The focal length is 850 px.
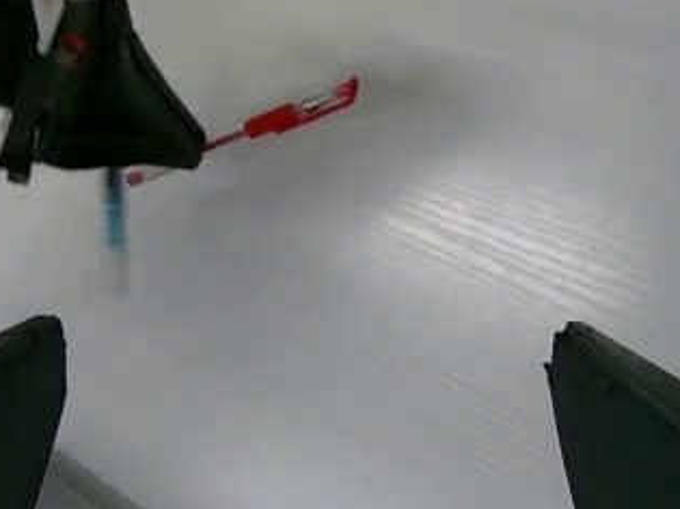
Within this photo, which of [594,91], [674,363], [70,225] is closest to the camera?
[674,363]

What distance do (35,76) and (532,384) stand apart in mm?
256

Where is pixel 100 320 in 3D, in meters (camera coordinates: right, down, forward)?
(-0.147, 0.040, 0.521)

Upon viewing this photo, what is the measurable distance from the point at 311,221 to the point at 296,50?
100mm

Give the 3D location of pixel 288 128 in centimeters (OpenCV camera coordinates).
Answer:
(-2.9, -7.1, 47.2)

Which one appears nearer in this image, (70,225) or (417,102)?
(417,102)

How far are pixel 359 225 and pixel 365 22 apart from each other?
11.2 centimetres

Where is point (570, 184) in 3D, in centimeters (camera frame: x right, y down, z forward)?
(10.8, -3.3, 39.7)

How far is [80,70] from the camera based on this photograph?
341 mm

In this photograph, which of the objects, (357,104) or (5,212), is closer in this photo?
(357,104)

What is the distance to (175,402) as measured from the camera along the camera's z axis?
1.599 ft

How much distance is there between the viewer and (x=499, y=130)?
41.7cm

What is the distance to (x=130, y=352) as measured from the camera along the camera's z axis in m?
0.51

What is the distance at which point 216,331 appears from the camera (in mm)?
480

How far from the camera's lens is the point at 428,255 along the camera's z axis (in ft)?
1.40

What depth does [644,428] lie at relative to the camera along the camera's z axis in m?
0.10

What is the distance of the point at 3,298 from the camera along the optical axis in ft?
1.85

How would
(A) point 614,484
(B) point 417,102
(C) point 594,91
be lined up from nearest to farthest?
(A) point 614,484, (C) point 594,91, (B) point 417,102

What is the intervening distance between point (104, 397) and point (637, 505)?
446mm

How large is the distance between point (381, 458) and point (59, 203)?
0.27 metres

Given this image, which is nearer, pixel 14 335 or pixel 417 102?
pixel 14 335

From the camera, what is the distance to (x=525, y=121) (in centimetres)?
41.1
